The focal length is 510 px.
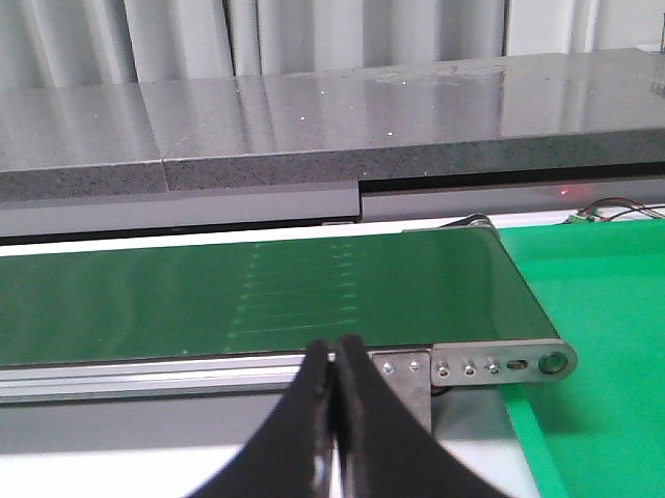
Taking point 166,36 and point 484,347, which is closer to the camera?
point 484,347

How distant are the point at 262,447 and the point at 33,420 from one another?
36.1 centimetres

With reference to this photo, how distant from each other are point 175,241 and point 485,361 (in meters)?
0.426

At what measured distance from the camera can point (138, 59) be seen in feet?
3.848

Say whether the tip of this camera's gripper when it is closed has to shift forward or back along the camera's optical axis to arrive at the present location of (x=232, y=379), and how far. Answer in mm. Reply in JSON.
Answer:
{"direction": "forward", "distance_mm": 186}

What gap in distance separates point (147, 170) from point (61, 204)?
4.80 inches

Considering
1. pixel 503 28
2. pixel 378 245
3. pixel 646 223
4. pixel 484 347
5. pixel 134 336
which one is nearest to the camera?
pixel 484 347

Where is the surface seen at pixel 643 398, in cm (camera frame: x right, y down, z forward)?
(20.2, 10.4, 33.1)

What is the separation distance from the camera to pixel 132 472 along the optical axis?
1.032 feet

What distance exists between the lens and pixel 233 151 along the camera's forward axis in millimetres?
591

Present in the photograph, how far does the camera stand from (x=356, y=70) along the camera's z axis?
1.100 meters

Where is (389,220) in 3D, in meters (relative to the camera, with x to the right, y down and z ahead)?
(0.073, -0.020, 0.626)

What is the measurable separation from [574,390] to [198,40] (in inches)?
42.03

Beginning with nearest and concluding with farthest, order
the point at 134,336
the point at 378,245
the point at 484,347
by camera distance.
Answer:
the point at 484,347
the point at 134,336
the point at 378,245

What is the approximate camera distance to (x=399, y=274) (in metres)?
0.366

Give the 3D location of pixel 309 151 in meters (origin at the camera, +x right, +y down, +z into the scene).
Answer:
(-0.023, -0.095, 0.572)

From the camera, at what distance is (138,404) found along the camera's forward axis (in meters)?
0.368

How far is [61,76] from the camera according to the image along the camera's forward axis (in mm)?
1186

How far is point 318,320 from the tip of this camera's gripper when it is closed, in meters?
0.208

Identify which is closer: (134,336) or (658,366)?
(134,336)

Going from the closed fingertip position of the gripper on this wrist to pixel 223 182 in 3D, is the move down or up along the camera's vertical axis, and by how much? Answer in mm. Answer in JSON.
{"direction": "up", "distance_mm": 95}

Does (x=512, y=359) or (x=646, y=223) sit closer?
(x=512, y=359)

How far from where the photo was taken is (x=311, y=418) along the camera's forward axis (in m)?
0.080

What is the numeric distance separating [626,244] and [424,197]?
0.212m

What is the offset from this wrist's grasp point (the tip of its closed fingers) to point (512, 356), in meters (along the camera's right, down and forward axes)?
(0.100, 0.035, 0.173)

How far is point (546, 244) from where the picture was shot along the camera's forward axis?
0.493 meters
